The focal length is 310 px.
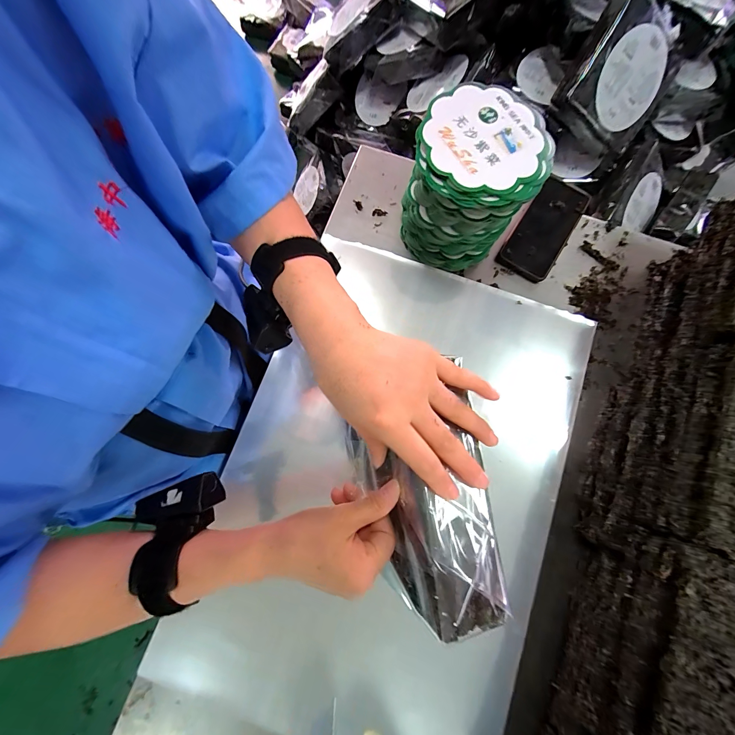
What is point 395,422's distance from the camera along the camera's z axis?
209 millimetres

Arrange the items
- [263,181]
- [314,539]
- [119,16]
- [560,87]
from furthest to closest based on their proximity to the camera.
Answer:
[560,87] → [263,181] → [314,539] → [119,16]

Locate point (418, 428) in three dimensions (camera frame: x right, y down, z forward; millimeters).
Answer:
(36, 43, 220)

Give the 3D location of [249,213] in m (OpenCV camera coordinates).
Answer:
(-0.099, -0.129, 0.262)

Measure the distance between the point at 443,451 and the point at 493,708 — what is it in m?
0.430

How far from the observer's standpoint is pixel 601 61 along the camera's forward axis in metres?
0.566

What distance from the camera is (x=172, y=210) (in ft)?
0.771

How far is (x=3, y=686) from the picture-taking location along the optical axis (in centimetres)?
86.2

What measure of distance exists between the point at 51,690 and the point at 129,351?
130.7 centimetres

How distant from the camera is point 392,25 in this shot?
2.400 ft

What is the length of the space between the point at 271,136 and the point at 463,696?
0.652 metres

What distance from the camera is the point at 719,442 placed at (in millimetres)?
296

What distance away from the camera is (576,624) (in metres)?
0.362

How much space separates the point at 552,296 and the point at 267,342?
1.350 feet

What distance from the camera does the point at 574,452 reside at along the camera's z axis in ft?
1.448

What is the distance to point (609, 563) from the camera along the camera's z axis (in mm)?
345

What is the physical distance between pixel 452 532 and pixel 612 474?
270 mm

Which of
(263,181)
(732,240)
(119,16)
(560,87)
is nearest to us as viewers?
(119,16)

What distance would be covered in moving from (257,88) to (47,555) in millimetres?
415

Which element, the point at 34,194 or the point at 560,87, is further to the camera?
the point at 560,87

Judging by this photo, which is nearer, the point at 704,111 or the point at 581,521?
the point at 581,521

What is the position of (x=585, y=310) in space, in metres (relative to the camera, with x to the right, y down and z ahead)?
(0.316, -0.083, 0.454)

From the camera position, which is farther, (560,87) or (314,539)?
(560,87)
